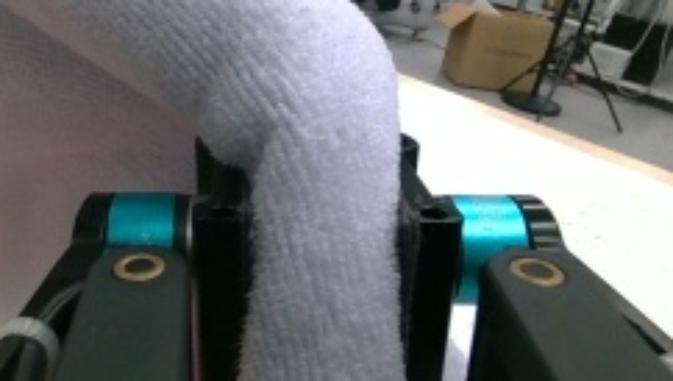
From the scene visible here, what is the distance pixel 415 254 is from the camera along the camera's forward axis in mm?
84

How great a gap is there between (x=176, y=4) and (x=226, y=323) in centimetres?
4.4

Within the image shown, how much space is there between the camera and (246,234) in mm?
80

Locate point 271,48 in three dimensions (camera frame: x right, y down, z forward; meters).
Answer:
(-0.009, -0.020, 0.082)

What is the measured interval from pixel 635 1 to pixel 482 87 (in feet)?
3.392

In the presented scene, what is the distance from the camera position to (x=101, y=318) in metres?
0.061

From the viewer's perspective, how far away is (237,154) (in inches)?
3.33

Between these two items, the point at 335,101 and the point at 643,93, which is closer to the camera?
the point at 335,101

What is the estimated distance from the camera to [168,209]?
82mm

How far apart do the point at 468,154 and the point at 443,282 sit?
574 mm

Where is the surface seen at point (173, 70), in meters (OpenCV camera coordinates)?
(-0.023, -0.017, 0.082)

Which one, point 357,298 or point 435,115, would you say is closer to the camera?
point 357,298

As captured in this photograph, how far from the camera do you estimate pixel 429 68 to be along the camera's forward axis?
129.63 inches

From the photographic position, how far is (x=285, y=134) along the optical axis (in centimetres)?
8.2

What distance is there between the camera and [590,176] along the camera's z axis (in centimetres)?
65.5

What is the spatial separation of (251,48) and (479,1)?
11.067ft

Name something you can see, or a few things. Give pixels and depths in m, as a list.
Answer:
- white towel (209, 90): 0.083 m
